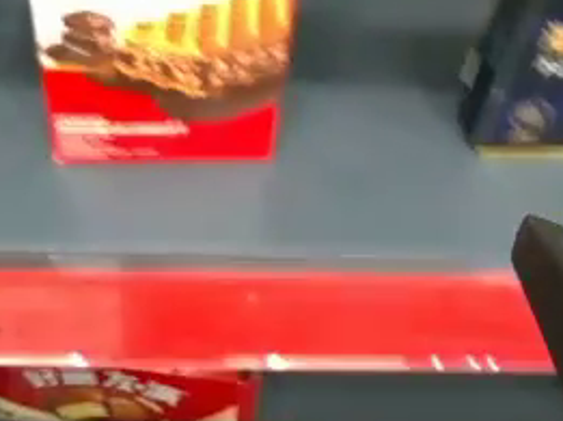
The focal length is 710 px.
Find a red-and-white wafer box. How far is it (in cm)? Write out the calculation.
Pixel: (158, 7)
Edge pixels: (31, 15), (296, 15)
Span in pixels = 296 - 31 = 265 px
Physical span ≈ 10.1 cm
Distance = focal length × physical span / span in pixels = 710 × 10.1 / 265 = 27.1 cm
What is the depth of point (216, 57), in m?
0.28
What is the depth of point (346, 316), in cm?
28.8
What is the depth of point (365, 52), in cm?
39.4
